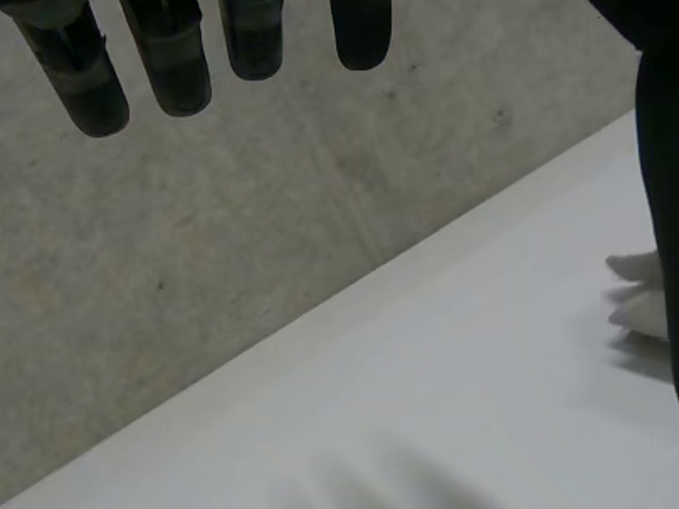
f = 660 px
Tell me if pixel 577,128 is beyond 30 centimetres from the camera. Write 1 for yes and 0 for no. 1
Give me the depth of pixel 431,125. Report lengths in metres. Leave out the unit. 0.740
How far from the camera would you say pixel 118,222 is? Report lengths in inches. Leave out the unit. 25.5
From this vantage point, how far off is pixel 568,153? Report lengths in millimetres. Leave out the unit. 763
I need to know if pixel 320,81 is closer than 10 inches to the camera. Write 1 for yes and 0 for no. 0
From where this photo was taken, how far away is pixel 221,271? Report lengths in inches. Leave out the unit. 26.6
